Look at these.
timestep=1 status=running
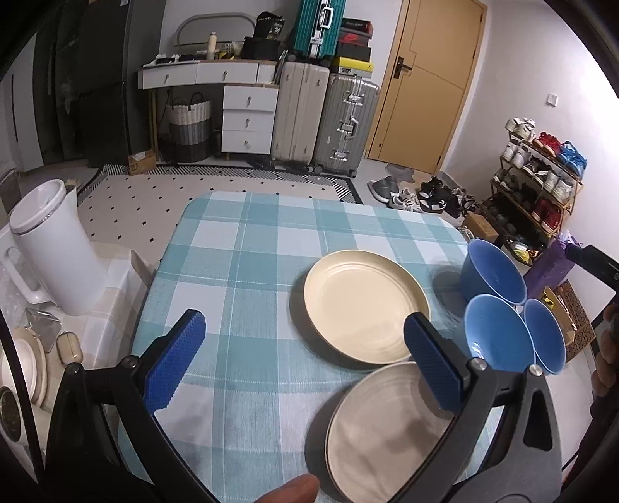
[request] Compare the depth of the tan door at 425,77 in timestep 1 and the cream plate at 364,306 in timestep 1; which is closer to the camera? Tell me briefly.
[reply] the cream plate
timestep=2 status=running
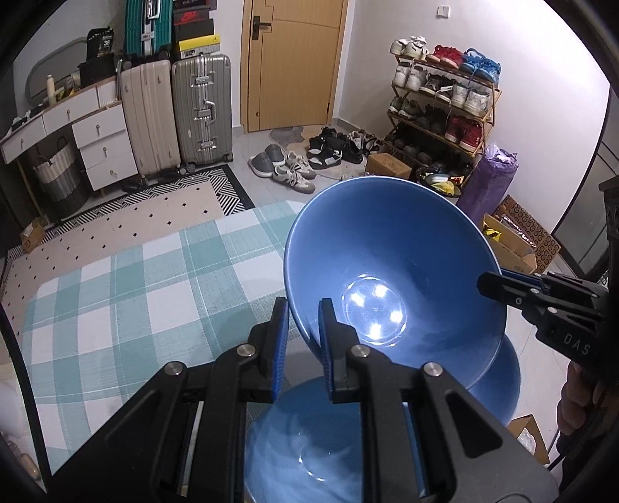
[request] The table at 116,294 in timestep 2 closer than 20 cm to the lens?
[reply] nope
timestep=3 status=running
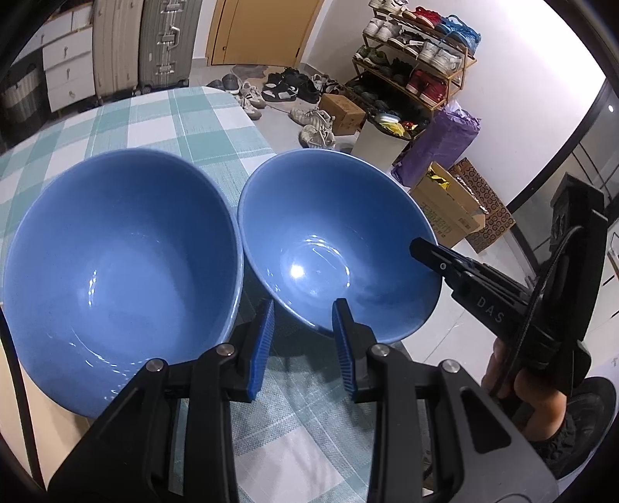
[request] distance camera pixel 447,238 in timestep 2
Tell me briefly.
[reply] Estimated at 20.8 cm.
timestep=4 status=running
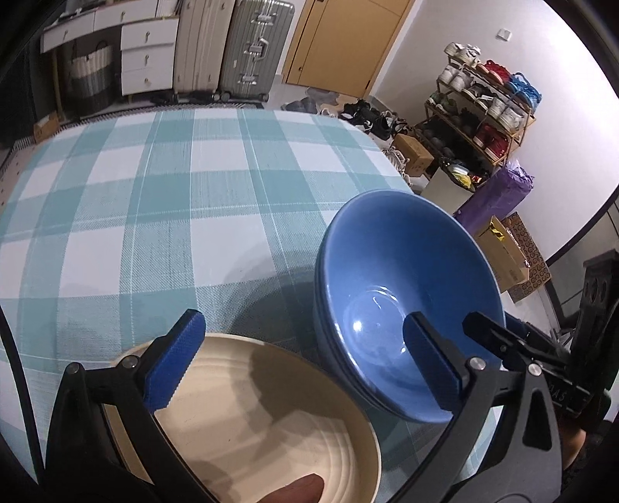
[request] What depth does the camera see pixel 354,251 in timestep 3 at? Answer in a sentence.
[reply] Pixel 354,251 in timestep 3 sits about 25.2 cm away.
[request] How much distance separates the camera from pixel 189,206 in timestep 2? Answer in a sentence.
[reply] Pixel 189,206 in timestep 2 sits about 146.5 cm away.
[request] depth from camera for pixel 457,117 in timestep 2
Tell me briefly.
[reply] Estimated at 123.4 cm.
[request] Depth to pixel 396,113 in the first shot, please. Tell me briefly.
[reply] Approximately 224.4 cm.
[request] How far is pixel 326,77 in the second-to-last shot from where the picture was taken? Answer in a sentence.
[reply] That's 208.0 cm.
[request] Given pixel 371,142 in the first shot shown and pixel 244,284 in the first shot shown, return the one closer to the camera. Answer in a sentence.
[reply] Pixel 244,284 in the first shot shown is in front.
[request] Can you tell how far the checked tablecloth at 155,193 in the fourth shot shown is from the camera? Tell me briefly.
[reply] Around 25.5 cm.
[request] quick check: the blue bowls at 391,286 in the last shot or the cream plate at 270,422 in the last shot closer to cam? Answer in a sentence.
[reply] That's the cream plate.
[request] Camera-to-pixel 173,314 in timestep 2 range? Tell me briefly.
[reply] Maybe 34.2 cm.
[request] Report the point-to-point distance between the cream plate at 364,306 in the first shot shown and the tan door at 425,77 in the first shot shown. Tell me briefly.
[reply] Around 275.2 cm, point to point.
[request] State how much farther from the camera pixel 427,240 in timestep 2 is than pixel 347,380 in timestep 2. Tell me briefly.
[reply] About 14.9 cm.
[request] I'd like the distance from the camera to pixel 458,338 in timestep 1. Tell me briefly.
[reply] Estimated at 29.7 cm.
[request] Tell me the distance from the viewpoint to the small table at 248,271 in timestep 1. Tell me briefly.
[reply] Close to 42.9 cm.
